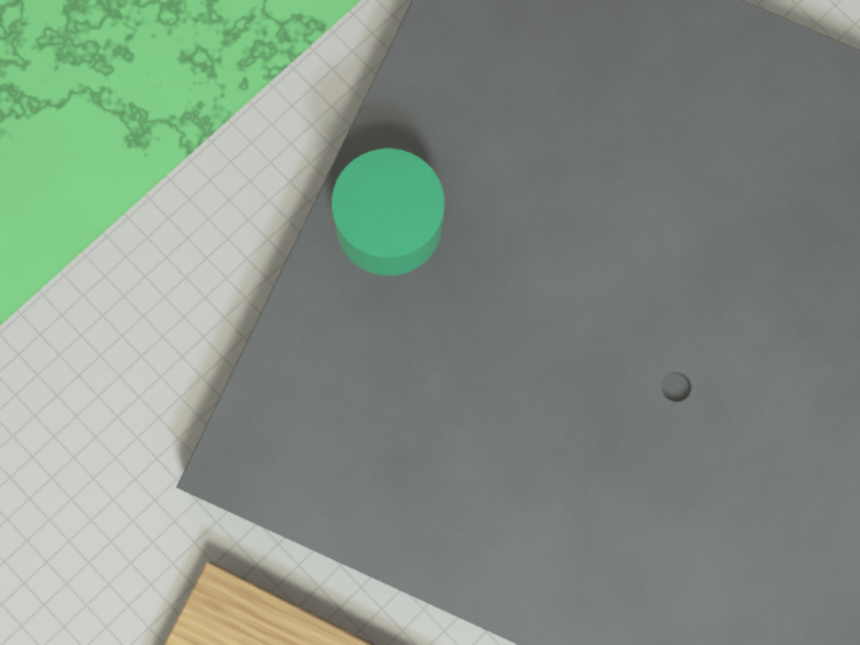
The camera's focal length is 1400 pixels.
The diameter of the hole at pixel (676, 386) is 0.01 metres.
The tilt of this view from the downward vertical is 11 deg.
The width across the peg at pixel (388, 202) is 0.03 metres.
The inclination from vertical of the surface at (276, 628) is 90 deg.
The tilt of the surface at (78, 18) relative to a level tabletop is 0 deg.
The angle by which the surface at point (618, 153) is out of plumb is 90 deg.
